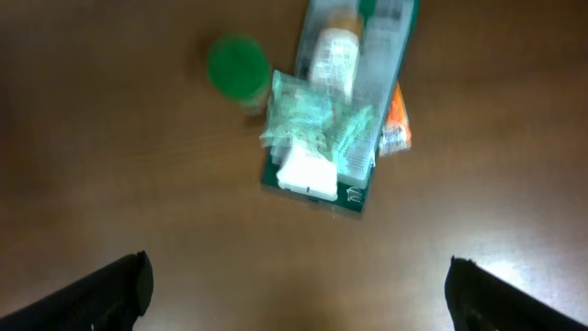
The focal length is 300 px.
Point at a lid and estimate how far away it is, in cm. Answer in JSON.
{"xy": [237, 63], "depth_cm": 32.6}
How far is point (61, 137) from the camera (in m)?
0.447
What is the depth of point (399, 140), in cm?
36.1
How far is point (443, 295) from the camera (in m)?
0.379
